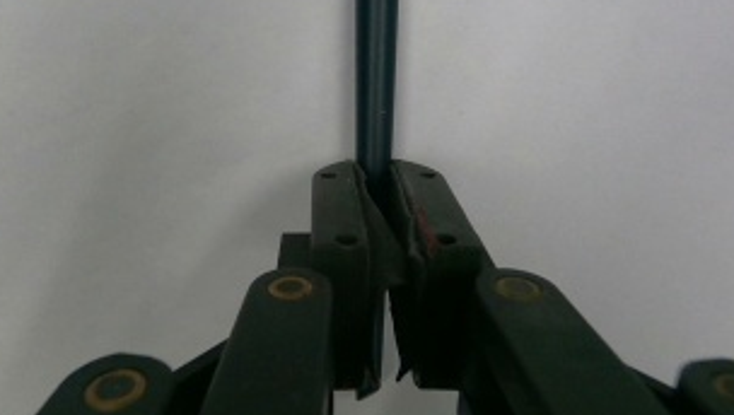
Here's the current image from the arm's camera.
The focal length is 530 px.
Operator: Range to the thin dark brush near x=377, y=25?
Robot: 9.8 centimeters.
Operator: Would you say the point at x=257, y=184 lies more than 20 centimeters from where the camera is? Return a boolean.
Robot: false
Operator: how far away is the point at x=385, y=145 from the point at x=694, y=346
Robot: My estimate is 8.7 centimeters.
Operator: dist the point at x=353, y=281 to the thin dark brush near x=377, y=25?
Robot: They're about 5.0 centimeters apart.
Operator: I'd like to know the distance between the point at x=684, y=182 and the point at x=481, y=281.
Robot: That's roughly 6.7 centimeters.
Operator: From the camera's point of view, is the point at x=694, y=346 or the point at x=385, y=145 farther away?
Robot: The point at x=694, y=346 lies farther out.
